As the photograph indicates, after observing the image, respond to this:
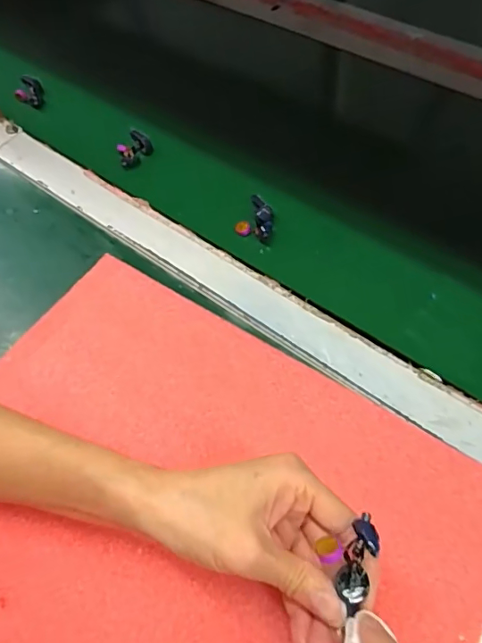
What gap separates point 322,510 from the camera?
237 mm

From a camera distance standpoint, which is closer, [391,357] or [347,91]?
[391,357]

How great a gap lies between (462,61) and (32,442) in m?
0.55

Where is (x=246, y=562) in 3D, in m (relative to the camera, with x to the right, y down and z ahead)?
(0.003, 0.106, 0.220)

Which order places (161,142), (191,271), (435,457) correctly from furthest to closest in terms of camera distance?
(161,142), (191,271), (435,457)

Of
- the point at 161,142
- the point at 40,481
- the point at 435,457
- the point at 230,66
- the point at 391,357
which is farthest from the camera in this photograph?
the point at 230,66

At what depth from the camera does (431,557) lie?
0.28 meters

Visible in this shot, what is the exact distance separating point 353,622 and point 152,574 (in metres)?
0.12

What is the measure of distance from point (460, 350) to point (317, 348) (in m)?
0.10

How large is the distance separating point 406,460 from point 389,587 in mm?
71

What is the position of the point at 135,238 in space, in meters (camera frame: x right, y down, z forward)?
(-0.090, -0.070, 0.424)

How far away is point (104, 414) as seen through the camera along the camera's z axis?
33.4 cm

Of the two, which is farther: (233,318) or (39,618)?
(233,318)

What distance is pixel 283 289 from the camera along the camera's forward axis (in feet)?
1.27

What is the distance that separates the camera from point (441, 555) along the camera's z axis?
27.4 cm

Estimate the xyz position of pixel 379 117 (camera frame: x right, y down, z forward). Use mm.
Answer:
(336, -494, 1210)

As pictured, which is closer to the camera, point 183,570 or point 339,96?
point 183,570

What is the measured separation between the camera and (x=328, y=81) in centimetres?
118.3

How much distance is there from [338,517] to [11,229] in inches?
14.69

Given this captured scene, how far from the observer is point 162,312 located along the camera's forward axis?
0.37 m

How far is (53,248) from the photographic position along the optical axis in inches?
16.96

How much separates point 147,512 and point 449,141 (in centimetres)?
119.2

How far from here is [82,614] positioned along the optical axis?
0.27 m
